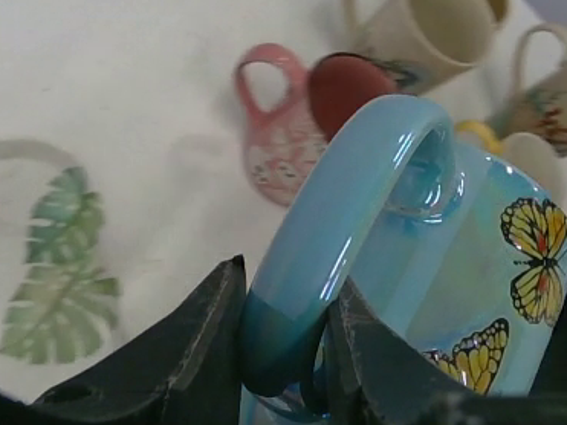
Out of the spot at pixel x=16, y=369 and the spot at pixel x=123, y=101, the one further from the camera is the spot at pixel x=123, y=101.
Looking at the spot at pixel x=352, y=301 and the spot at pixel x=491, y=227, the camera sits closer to the spot at pixel x=352, y=301.
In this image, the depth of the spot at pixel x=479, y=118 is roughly 65.6 cm.
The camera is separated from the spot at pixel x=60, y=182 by 43.5 cm.
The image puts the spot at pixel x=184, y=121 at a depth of 49.5 cm.
